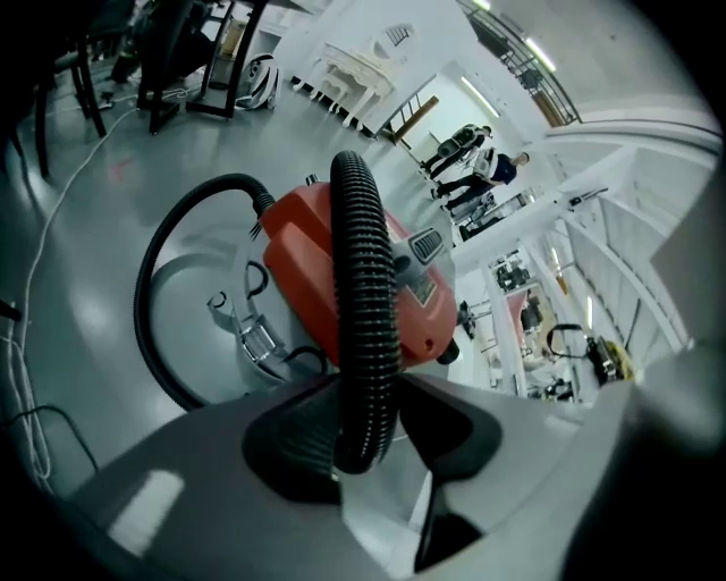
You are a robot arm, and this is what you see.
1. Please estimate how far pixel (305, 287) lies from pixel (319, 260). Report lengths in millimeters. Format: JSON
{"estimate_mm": 28}
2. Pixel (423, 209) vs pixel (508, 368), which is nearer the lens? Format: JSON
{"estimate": "pixel (508, 368)"}
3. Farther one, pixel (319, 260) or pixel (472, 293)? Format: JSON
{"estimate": "pixel (472, 293)"}
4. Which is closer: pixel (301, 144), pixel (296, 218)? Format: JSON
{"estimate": "pixel (296, 218)"}
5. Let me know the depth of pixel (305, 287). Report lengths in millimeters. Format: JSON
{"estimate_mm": 149}
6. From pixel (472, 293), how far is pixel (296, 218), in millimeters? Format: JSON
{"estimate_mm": 2236}
